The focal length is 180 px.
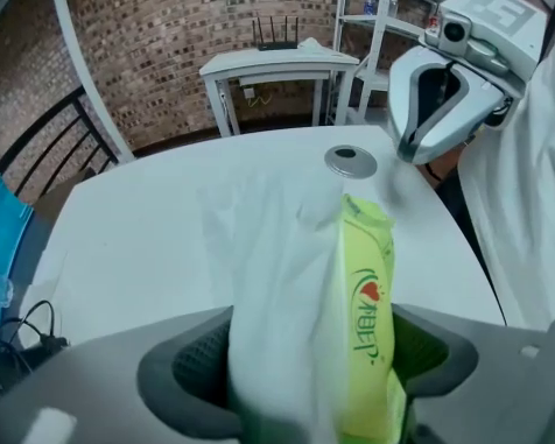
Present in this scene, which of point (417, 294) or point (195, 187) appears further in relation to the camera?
point (195, 187)

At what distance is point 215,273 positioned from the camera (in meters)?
0.15

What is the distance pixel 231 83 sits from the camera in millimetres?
1338

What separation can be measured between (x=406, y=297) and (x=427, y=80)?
0.608 ft

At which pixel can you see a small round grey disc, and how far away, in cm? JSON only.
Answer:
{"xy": [351, 160], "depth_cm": 20.3}

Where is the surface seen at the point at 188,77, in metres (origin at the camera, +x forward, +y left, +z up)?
(1.283, 0.861, 1.280)

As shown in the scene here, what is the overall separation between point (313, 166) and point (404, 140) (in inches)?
4.79

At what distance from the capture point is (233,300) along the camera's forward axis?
5.31 inches

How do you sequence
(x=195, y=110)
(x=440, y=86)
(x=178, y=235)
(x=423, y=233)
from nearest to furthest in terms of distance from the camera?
1. (x=440, y=86)
2. (x=423, y=233)
3. (x=178, y=235)
4. (x=195, y=110)

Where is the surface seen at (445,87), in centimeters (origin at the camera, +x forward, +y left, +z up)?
(8.4, -13.7, 11.8)

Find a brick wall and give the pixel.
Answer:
[171, 16]

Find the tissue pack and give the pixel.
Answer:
[336, 307]

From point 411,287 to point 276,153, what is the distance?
0.714 ft

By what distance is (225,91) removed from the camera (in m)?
1.27

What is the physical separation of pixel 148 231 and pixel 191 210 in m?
0.06

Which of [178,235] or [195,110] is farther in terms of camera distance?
[195,110]

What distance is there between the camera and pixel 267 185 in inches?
7.74

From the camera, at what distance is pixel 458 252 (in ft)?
0.40

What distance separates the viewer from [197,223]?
0.18m

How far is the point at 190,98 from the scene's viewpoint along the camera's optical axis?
1.45 m
